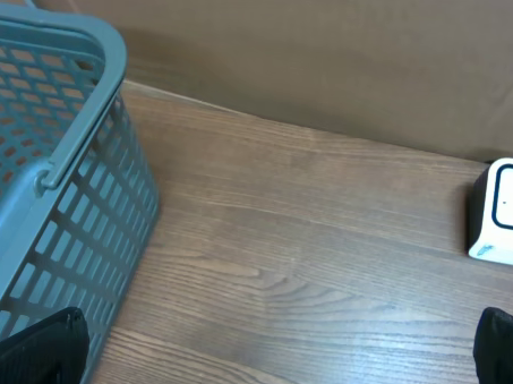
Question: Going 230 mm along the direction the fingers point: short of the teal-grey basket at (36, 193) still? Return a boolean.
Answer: false

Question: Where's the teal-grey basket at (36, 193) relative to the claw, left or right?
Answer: Left for the teal-grey basket at (36, 193).

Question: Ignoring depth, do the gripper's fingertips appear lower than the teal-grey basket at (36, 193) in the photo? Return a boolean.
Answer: True.

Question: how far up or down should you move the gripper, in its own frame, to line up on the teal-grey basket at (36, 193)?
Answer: The gripper should go 45 mm down.

